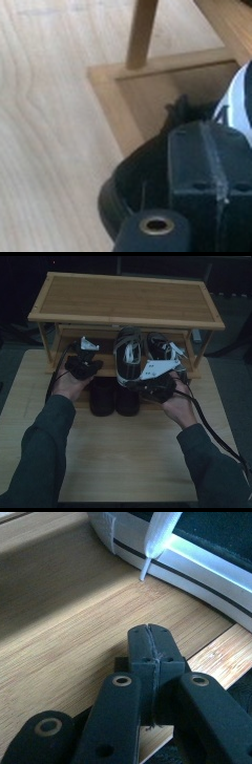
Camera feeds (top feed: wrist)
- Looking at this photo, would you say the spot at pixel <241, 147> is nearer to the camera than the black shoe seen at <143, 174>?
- Yep
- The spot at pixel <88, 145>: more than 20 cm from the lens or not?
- Yep
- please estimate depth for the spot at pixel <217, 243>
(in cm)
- 8 cm
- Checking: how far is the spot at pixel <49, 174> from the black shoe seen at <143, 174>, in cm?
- 11 cm
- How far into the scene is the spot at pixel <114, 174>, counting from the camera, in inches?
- 11 in
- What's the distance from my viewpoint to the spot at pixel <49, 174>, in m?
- 0.34 m
